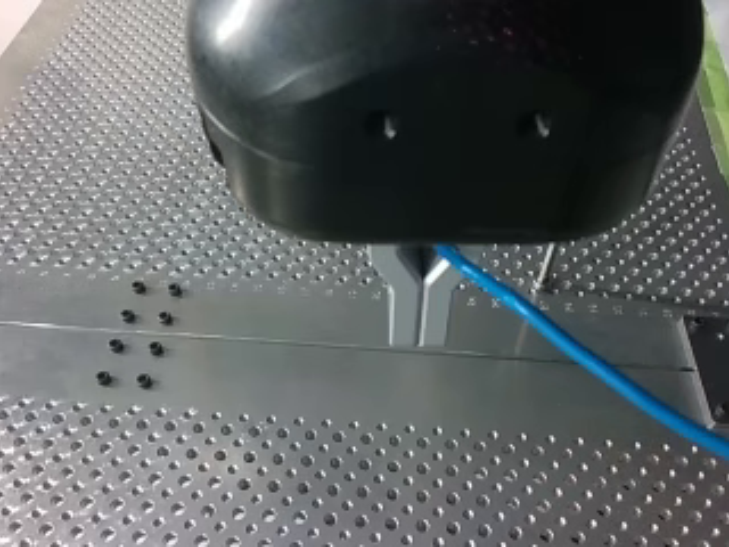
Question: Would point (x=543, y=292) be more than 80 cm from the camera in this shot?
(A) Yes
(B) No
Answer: (B)

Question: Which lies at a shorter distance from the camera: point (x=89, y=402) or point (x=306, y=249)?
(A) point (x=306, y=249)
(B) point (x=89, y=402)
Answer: (B)

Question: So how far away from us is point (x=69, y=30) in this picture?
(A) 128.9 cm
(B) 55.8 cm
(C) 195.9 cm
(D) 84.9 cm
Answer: (D)

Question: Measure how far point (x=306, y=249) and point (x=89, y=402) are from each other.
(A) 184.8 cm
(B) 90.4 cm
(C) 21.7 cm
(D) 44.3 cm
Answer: (C)

